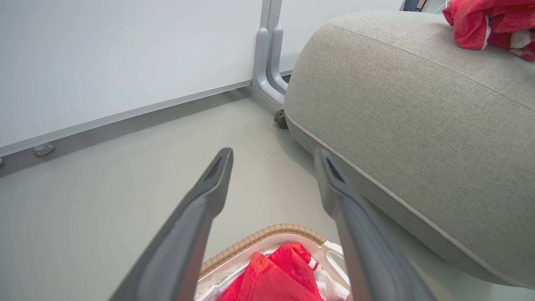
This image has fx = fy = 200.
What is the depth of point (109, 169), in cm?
43.6
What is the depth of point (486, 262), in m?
0.294
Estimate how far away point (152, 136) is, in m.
0.527
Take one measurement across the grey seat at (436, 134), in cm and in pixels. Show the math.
Physical size: about 31.6 cm
Endpoints: (393, 219), (479, 51)
Size in pixels = sqrt((479 - 393)^2 + (219 - 51)^2) = 189 px
